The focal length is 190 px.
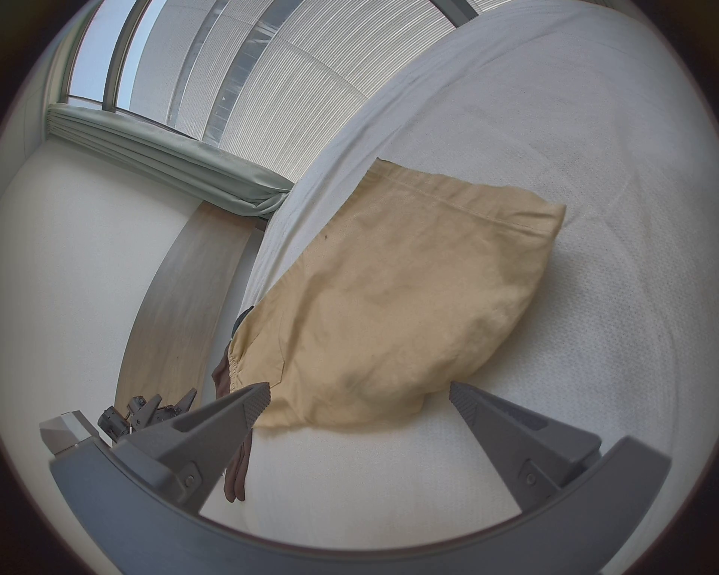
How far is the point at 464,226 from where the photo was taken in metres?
0.116

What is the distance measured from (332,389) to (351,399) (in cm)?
1.8

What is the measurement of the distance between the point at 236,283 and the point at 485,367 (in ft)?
3.730

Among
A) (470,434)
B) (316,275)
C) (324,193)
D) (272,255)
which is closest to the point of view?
(470,434)

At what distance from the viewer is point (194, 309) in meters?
0.755

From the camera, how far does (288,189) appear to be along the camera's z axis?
3.594ft

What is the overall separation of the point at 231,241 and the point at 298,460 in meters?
1.184

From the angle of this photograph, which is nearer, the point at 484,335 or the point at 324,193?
the point at 484,335

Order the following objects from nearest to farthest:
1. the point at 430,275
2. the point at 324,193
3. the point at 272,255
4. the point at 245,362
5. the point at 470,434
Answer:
the point at 470,434
the point at 430,275
the point at 245,362
the point at 324,193
the point at 272,255

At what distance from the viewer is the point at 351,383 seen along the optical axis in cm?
12.1

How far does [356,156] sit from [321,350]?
39.1 centimetres

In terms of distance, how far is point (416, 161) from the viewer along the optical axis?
198mm

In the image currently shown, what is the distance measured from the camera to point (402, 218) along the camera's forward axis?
6.85 inches

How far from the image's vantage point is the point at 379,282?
16.3cm

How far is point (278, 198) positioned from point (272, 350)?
3.661ft

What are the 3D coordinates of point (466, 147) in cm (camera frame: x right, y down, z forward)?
(10.2, -13.4, 14.5)

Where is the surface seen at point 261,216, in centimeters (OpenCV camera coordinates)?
(-65.9, -48.1, 117.6)

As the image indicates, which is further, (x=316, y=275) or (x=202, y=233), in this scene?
(x=202, y=233)

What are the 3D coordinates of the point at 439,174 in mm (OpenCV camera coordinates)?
(70, -100, 148)

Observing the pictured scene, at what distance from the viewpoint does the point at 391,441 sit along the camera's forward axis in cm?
11.2

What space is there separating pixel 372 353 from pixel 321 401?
6.7cm

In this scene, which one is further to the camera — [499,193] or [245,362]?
[245,362]

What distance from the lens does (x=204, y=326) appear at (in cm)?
75.9
